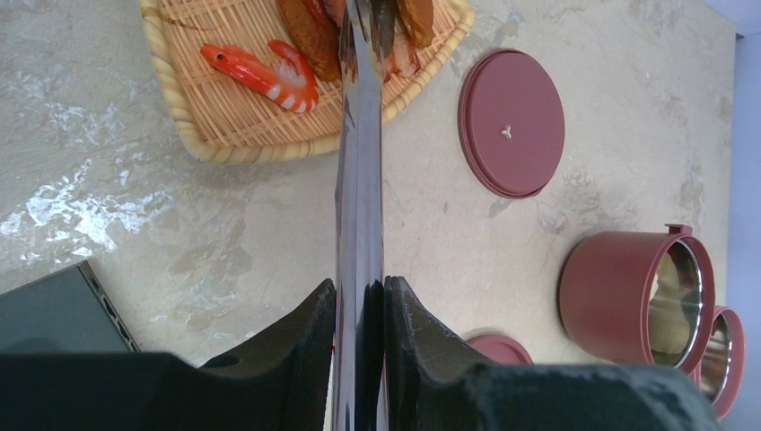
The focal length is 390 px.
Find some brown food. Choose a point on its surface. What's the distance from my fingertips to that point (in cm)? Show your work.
Where the fingertips would meet: at (366, 281), depth ≈ 14.8 cm
Brown food: at (312, 35), depth ≈ 25.5 cm
Ahead = object depth − fingertip depth = 25.5 − 14.8 = 10.7 cm
Right of the fingertips ≈ -4.1 cm
Down from the fingertips ≈ -14.5 cm
Straight-line distance = √(ahead² + right² + down²) = √(10.7² + (-4.1)² + (-14.5)²) = 18.5 cm
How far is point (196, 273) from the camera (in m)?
0.243
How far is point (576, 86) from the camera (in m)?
0.436
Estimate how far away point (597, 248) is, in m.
0.406
